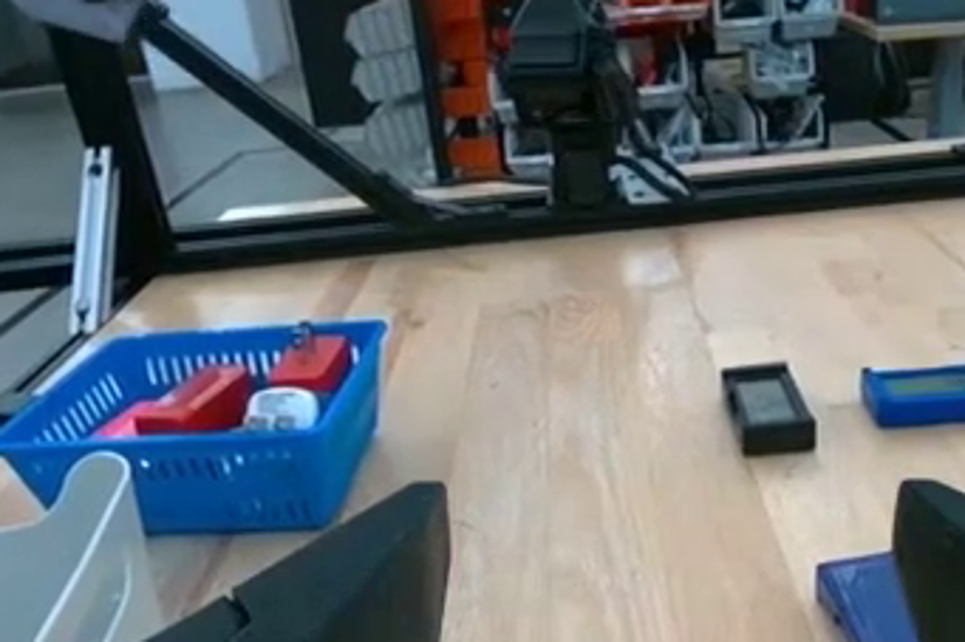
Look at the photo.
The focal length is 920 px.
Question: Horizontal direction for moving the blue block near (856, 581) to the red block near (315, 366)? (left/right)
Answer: left

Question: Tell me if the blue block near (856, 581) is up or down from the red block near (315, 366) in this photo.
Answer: down

